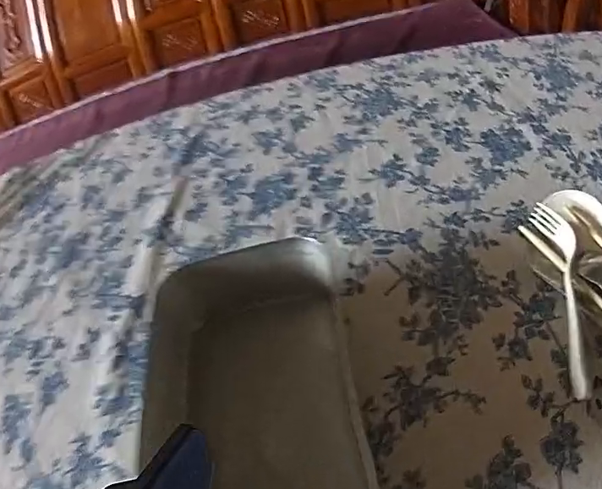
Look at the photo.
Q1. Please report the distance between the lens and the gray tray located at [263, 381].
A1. 33.0 cm

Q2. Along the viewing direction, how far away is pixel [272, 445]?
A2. 29.4 cm

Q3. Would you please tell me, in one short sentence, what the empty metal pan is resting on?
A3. The pan is resting on a table covered with a floral cloth.

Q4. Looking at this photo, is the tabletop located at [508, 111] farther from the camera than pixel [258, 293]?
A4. Yes

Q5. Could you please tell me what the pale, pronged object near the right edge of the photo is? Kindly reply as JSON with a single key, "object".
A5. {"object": "fork"}

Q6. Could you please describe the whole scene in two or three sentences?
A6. An empty gray metal pan sits on a table covered with a light cloth patterned with blue flowers. A fork and some other utensils lie together at the right side. Behind the table there is a strip of purple material and some carved, reddish-brown wooden panels.

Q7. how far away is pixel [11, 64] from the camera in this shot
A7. 127.8 cm

